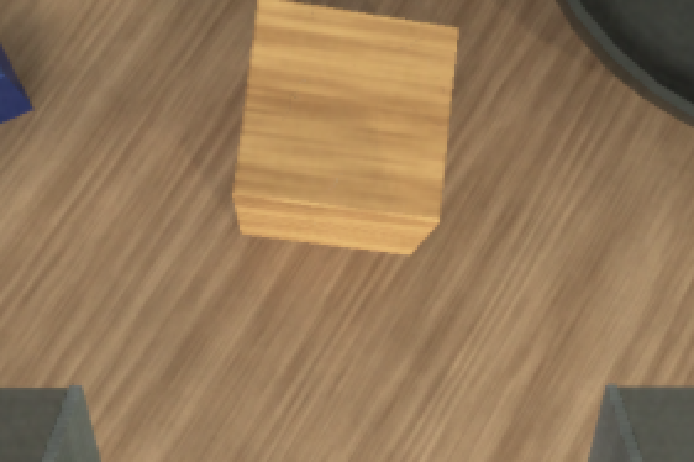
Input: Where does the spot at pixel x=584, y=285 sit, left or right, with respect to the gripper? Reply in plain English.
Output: To center on the spot at pixel x=584, y=285, the arm must translate right.
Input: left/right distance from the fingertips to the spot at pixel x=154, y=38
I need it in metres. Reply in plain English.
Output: The sideways correction needed to align the end effector with the spot at pixel x=154, y=38 is 0.059 metres left.
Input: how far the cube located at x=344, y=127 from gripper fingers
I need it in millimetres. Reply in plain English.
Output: The straight-line distance between the gripper tips and the cube located at x=344, y=127 is 98 millimetres.
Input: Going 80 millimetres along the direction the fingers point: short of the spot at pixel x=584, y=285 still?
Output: yep
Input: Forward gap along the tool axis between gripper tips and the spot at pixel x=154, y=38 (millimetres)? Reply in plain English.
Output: The approach-axis offset between the TCP and the spot at pixel x=154, y=38 is 159 millimetres.
